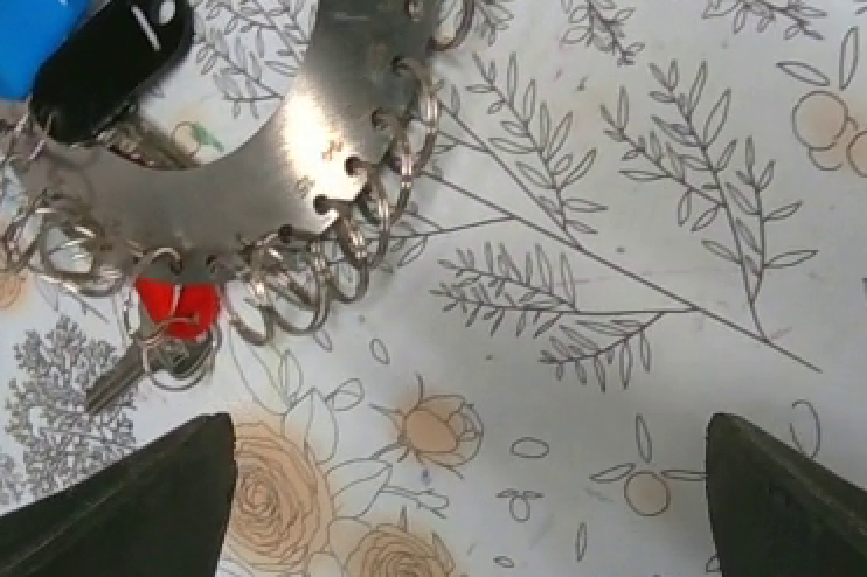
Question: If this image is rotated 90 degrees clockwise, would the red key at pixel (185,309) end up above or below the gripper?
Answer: above

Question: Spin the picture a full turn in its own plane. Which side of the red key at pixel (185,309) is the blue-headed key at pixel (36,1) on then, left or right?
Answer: left

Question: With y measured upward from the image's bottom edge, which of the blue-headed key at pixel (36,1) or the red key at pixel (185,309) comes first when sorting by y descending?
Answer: the blue-headed key

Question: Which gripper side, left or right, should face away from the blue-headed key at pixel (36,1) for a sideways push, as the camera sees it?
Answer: right

